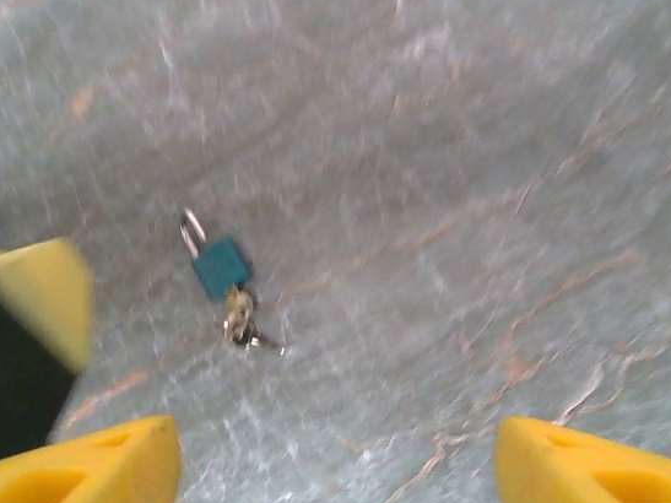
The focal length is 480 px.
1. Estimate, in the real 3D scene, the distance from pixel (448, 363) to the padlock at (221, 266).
about 12.0 cm
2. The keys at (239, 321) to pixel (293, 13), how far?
about 17.0 cm
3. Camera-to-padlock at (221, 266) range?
about 24.2 cm
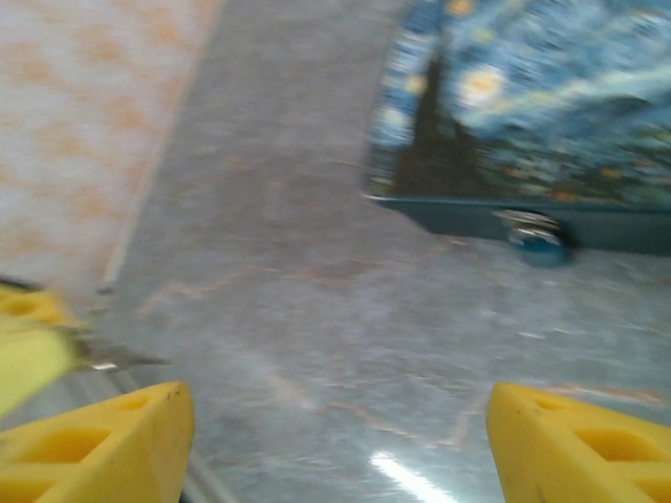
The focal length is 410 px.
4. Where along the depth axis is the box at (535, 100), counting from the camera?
about 18.2 cm
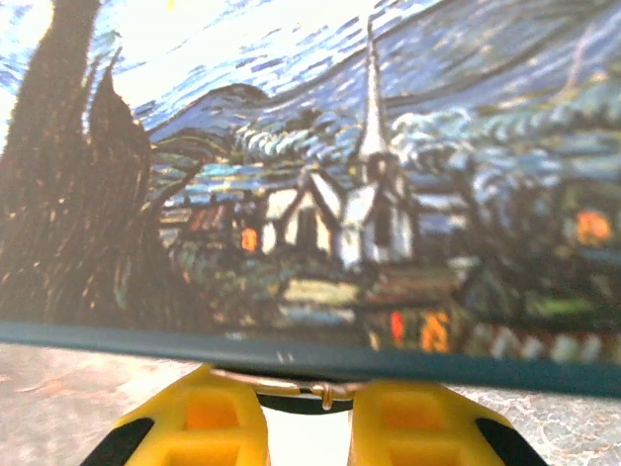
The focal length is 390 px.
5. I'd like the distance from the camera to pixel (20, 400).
about 21.3 cm
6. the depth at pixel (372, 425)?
about 6.3 cm
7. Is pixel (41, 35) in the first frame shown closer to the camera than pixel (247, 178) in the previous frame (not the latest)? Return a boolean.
true
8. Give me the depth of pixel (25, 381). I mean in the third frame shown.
about 21.2 cm
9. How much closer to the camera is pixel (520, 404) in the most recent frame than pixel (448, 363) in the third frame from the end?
9.1 cm
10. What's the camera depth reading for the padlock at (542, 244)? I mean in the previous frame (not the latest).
about 21.0 cm
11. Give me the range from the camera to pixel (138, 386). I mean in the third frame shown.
about 18.3 cm
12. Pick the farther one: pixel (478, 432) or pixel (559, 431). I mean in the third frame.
pixel (559, 431)
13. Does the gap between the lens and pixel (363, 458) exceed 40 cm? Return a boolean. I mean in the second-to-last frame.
false
